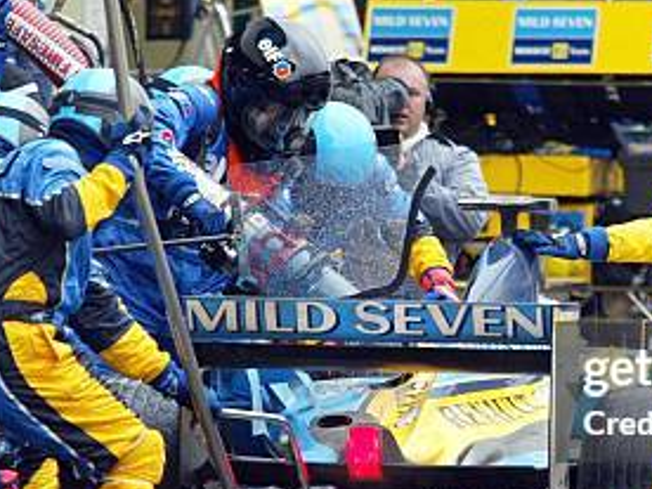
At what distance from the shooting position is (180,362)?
59.7 ft

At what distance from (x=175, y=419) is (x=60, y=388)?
3.09ft

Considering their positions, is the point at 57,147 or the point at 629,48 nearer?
the point at 57,147

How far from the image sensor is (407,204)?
20124 mm

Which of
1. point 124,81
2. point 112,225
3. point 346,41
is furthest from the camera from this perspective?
point 346,41

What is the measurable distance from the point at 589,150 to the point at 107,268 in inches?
519

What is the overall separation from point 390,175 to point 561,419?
2.95 meters

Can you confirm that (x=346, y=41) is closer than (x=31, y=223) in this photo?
No

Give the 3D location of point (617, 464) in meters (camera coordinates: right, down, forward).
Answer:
(0.82, 0.62, 17.72)

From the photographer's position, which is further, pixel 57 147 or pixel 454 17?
pixel 454 17

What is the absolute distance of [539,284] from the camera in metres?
20.6

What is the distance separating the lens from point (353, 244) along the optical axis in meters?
19.9

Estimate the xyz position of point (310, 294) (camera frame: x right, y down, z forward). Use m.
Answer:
(-0.05, 0.16, 19.85)

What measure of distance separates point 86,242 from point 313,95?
248 cm

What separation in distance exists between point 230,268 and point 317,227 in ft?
1.08

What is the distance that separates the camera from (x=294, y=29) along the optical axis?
68.6ft

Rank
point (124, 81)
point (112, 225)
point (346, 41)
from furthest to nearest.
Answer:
1. point (346, 41)
2. point (112, 225)
3. point (124, 81)

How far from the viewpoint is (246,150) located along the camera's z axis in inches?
819

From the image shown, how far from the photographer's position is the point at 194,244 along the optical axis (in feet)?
63.9

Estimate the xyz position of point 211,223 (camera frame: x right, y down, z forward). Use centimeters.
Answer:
(-35, -7, 1937)

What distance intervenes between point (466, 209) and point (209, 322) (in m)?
2.76

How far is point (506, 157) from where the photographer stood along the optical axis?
1274 inches

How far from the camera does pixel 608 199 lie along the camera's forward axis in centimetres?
3229
